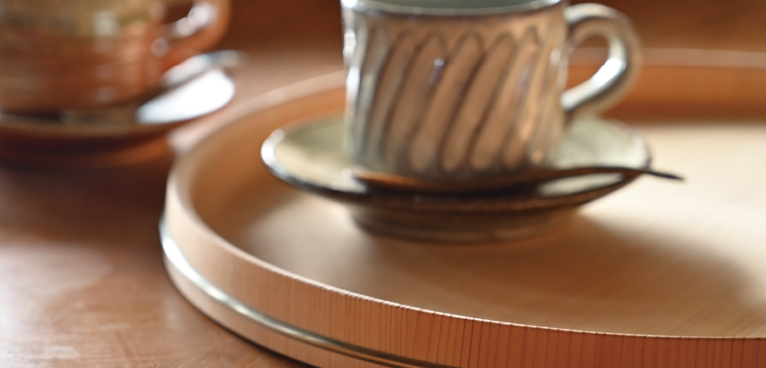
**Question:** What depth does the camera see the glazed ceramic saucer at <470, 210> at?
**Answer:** approximately 39.7 cm

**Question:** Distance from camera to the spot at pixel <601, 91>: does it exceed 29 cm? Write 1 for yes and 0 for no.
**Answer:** 1

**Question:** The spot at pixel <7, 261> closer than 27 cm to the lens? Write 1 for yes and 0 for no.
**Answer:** 0

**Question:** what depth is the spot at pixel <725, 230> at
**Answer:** approximately 43.4 cm

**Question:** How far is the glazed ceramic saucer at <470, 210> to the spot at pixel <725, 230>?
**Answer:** approximately 10.7 cm

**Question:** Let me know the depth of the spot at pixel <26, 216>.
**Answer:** approximately 45.3 cm

